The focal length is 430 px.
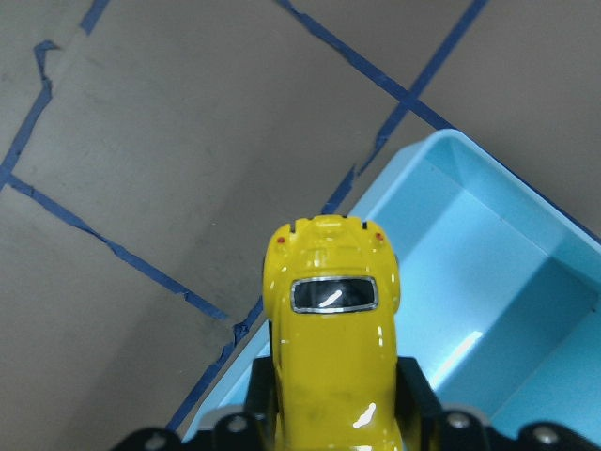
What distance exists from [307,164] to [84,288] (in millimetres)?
223

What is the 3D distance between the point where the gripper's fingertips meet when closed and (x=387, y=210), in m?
0.219

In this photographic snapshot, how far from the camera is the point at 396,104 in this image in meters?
0.345

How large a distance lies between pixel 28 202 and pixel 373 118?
29.6 cm

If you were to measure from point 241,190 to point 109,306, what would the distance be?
0.158m

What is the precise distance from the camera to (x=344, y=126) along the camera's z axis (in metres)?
0.349

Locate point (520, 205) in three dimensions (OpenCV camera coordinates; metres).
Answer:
(0.144, -0.012, 0.291)

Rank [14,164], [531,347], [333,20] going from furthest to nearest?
[531,347], [14,164], [333,20]

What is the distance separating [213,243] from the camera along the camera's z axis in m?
0.369

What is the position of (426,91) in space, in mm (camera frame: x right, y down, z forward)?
(95, -104, 344)

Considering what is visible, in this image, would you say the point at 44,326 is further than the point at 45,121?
Yes

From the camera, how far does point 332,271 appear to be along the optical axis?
0.465 feet

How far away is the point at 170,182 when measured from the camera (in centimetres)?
36.0

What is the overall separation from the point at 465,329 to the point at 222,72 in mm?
297

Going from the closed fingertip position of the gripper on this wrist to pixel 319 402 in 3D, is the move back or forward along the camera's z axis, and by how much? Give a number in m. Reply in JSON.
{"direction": "back", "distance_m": 0.026}

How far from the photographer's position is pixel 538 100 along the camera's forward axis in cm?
34.4

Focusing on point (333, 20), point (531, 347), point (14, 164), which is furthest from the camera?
point (531, 347)

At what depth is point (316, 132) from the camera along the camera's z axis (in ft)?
1.149

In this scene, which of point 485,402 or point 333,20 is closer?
point 333,20

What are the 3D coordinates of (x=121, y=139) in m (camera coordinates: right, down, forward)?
(-0.150, -0.068, 0.354)

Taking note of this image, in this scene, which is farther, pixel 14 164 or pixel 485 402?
pixel 485 402

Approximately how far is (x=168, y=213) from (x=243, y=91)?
0.389 ft

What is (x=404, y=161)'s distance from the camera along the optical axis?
0.277m

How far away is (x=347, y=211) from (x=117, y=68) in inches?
8.53

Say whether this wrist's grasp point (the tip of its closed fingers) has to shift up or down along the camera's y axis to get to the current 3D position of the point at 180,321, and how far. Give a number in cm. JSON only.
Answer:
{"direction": "down", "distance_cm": 2.8}

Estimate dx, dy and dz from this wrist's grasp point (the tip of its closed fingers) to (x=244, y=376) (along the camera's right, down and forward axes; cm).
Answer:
(-5.1, 4.1, 12.5)

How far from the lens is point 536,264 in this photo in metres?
0.367
